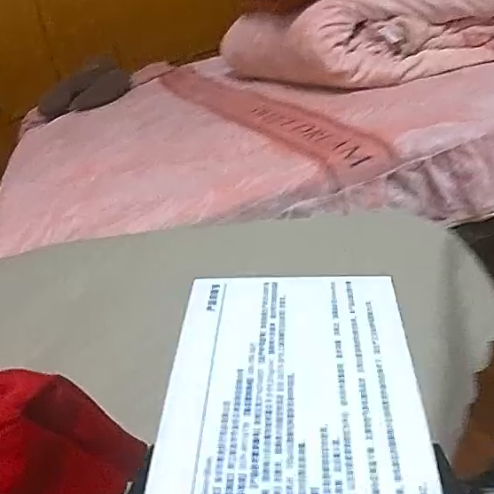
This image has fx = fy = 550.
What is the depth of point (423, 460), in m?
0.098
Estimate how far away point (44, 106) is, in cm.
174.7
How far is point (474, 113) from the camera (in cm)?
92.3
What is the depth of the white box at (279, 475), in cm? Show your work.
True size ≈ 5.4 cm
Edge pixels: (149, 475), (440, 475)
Size in the image = 440 - 149 = 291 px
Distance = focal length · true size / size in the image = 550 · 5.4 / 291 = 10.2 cm
